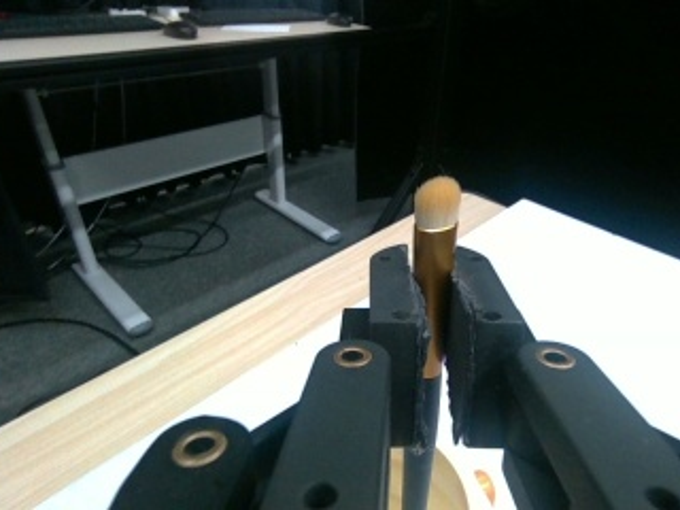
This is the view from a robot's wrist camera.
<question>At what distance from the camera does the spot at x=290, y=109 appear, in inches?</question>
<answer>88.2</answer>
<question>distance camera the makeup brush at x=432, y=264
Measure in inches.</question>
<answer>3.6</answer>
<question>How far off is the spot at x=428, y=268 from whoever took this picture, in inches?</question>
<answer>3.7</answer>
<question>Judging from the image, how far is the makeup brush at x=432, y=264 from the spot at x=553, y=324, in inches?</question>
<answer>14.5</answer>
